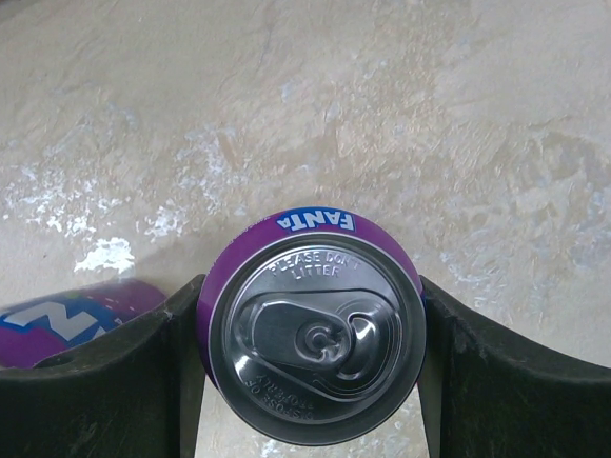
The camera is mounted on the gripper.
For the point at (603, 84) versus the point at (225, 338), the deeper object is the point at (603, 84).
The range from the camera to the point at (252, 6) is 9 inches.
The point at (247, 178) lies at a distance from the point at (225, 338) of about 5 inches.
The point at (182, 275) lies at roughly 9 inches from the camera.
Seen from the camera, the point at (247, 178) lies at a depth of 9 inches.
